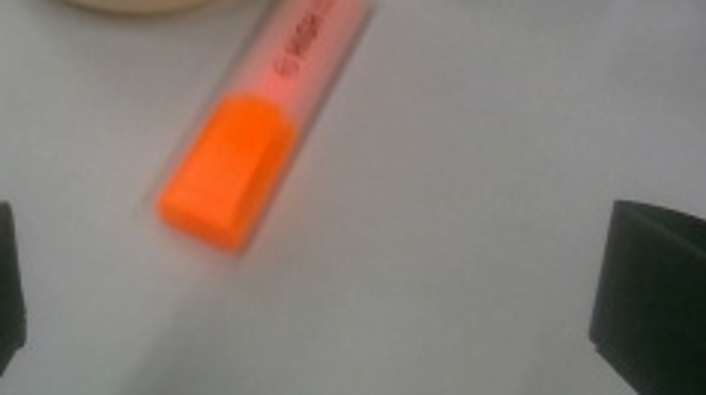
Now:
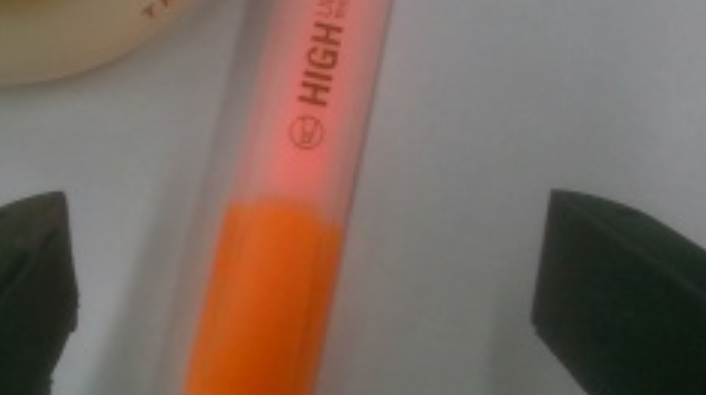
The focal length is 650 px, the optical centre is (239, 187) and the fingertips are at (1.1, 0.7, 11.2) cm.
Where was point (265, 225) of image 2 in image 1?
[244, 109]
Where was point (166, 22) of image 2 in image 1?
out of view
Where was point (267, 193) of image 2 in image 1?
[249, 92]
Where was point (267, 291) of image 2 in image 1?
[234, 147]
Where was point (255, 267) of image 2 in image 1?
[229, 131]
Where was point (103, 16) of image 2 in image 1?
out of view
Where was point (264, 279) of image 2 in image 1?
[234, 139]
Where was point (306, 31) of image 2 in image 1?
[299, 15]
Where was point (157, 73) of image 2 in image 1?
[191, 34]
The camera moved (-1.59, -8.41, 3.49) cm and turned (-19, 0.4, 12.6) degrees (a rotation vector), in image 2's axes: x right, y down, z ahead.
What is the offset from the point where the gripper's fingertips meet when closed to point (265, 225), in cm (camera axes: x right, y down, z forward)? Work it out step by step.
In image 1: (244, 109)
Lens distortion: small
With the camera's turn undone = (244, 109) rotated by (19, -0.4, -12.6) degrees = (195, -124)
Parallax in y = -124 − 225 = -349 px
Pixels from centre = -124 − 187 = -311 px
Depth = (focal length × move down − pixels from centre × move ahead) ÷ parallax = (650 × (-8.41) − (-311) × 3.49) ÷ (-349) = (-5466.5 − (-1085.39)) ÷ (-349) = -4381.11 ÷ (-349) = 12.6 cm
Right of the camera = (x − centre x) × depth ÷ focal length = (265 − 239) × 12.6 ÷ 650 = 0.5 cm
Down from the camera = (y − centre y) × depth ÷ focal length = (225 − 187) × 12.6 ÷ 650 = 0.7 cm
From the fingertips = (right, down, depth) − fingertips = (0.5, 0.7, 12.6) − (1.1, 0.7, 11.2) = (-0.6, 0.0, 1.4) cm
Between the fingers? maybe
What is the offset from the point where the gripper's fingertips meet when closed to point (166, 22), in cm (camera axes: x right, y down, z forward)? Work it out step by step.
In image 1: out of view, so can't triangulate
Depth ≈ 13.5 cm
Right of the camera = (x − centre x) × depth ÷ focal length = (166 − 239) × 13.5 ÷ 650 = -1.5 cm
Down from the camera = (y − centre y) × depth ÷ focal length = (22 − 187) × 13.5 ÷ 650 = -3.4 cm
From the fingertips = (right, down, depth) − fingertips = (-1.5, -3.4, 13.5) − (1.1, 0.7, 11.2) = (-2.6, -4.1, 2.3) cm
Between the fingers? no
